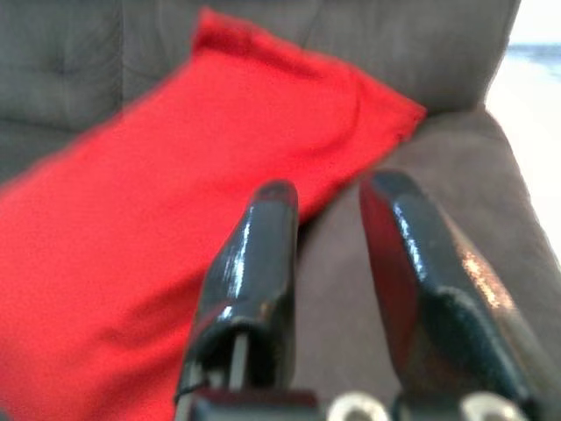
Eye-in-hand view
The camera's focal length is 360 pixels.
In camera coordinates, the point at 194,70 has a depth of 551 millimeters.
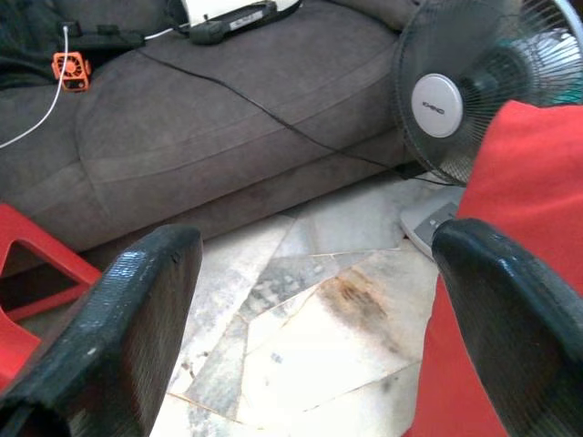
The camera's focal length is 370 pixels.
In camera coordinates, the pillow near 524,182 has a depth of 331 millimeters.
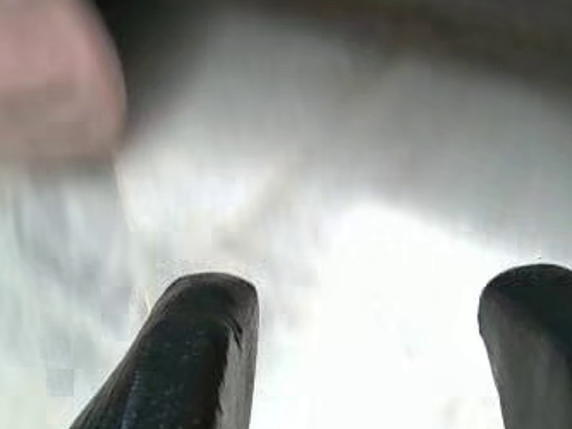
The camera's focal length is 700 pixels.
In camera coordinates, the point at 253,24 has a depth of 807 millimeters.
